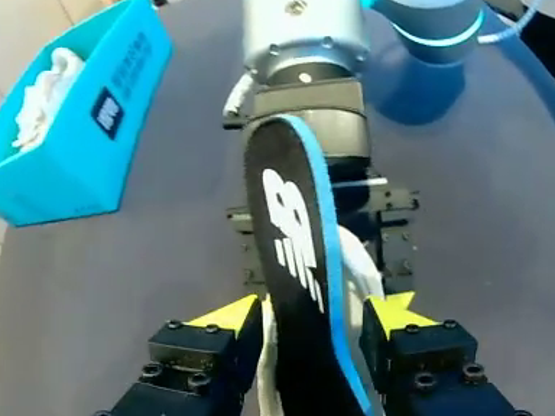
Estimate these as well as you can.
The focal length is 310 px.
the spot at pixel x=483, y=188 observed depth:
25.6 centimeters
the spot at pixel x=158, y=262 vs the spot at pixel x=385, y=45 farther:
The spot at pixel x=385, y=45
the spot at pixel x=548, y=276 depth:
19.7 centimeters
camera-to-spot at pixel x=424, y=348 distance:
7.1 centimeters
Distance (the spot at pixel x=483, y=188, the spot at pixel x=405, y=83):
17.3 centimeters
nearest to cam (the spot at pixel x=405, y=83|the spot at pixel x=487, y=267):
The spot at pixel x=487, y=267
